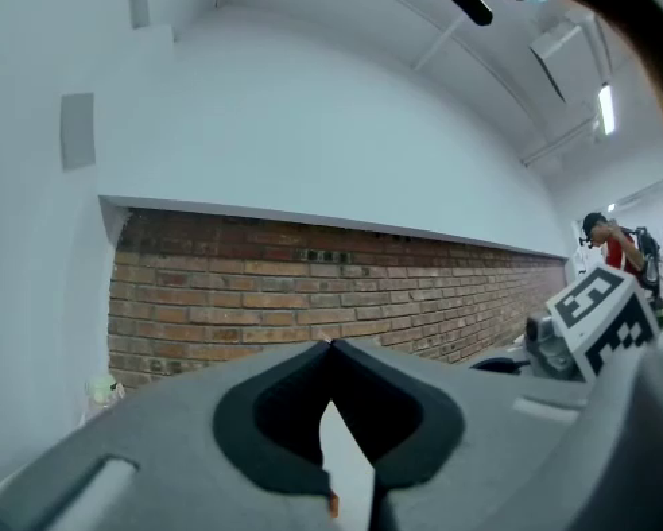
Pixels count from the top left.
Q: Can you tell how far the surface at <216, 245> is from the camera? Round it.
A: ~26 inches
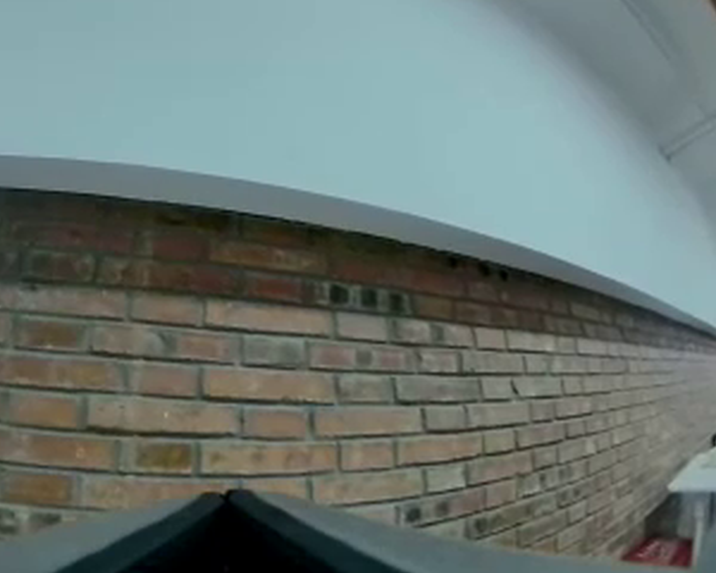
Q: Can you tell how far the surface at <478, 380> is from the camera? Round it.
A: ~33 inches
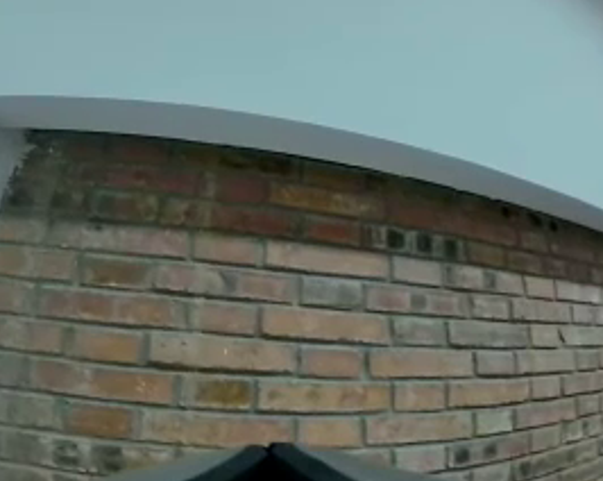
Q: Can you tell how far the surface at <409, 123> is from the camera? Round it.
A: ~22 inches
